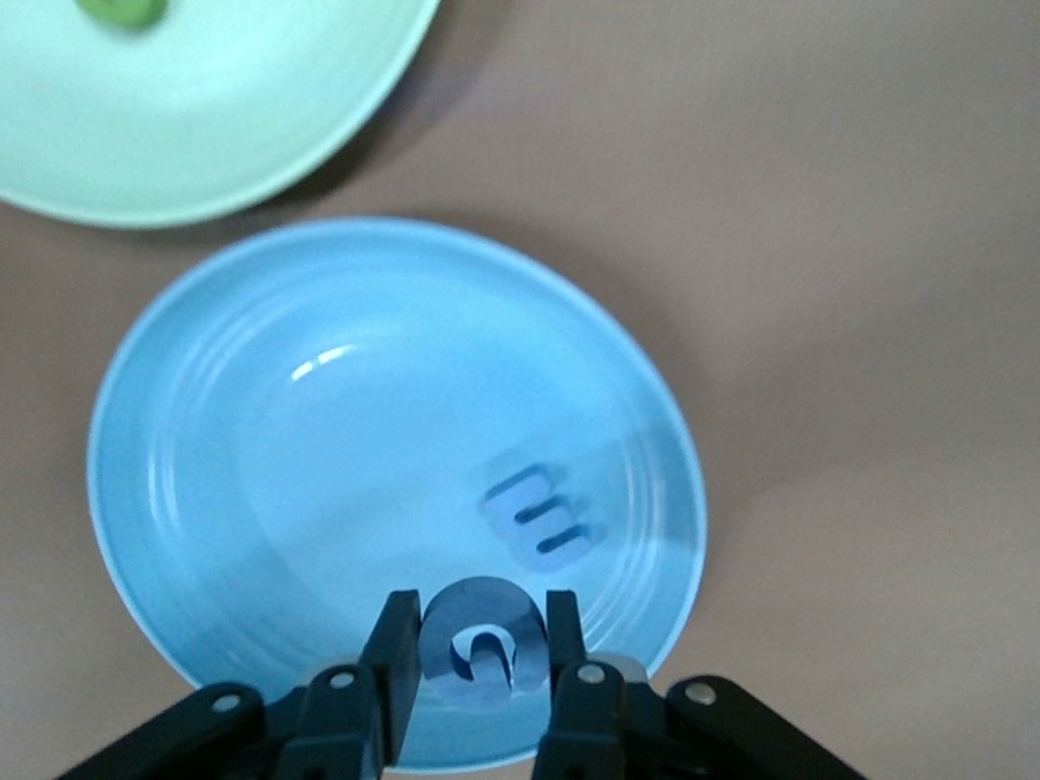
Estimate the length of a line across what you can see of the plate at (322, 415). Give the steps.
Real span ≈ 18.3 cm
Edges: (87, 475), (687, 432)
Apparent span = sqrt((687 - 87)^2 + (475 - 432)^2) = 602 px
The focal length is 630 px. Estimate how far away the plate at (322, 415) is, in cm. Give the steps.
Distance = focal length * real span / apparent span = 630 * 18.3 / 602 = 19.2 cm
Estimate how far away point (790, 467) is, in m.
0.216
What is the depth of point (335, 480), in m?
0.212
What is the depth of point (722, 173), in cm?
18.8
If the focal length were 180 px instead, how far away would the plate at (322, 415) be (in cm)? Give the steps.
Distance = focal length * real span / apparent span = 180 * 18.3 / 602 = 5.5 cm
